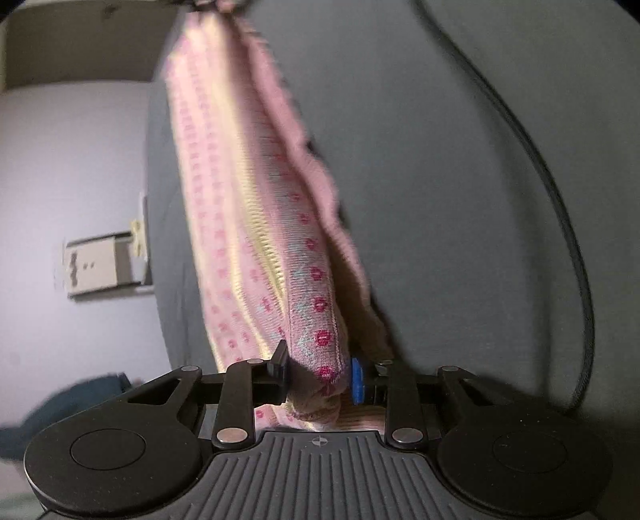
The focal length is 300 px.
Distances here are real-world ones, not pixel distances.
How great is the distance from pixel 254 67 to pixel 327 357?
0.184 metres

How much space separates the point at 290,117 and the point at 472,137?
10.2 centimetres

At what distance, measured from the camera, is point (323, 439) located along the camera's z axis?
0.061 metres

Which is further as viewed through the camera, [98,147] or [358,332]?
[98,147]

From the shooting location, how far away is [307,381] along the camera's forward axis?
111 mm

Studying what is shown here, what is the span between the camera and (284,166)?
141 mm

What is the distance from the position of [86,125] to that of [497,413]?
102.34 inches

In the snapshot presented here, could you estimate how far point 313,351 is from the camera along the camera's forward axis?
0.368 ft

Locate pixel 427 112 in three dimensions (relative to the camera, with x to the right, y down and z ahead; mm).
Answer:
(37, -57, 88)

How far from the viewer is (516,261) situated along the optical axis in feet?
0.250

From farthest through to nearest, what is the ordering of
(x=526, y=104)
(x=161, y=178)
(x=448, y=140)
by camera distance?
(x=161, y=178) → (x=448, y=140) → (x=526, y=104)

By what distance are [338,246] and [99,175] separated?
2177mm

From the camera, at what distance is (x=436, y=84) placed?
8.2 centimetres

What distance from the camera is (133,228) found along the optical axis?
1.395 m

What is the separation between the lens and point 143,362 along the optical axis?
4.898 feet

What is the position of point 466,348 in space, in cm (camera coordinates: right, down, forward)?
(5.1, 2.4, 9.4)

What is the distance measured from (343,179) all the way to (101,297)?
1.848 metres

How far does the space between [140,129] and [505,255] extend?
248.8 centimetres

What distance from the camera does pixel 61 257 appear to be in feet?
4.272

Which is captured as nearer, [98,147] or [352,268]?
[352,268]

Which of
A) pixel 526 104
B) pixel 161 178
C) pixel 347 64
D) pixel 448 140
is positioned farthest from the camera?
pixel 161 178

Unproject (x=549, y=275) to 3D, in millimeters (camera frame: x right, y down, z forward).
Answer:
(67, -1, 69)

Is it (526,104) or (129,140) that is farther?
(129,140)
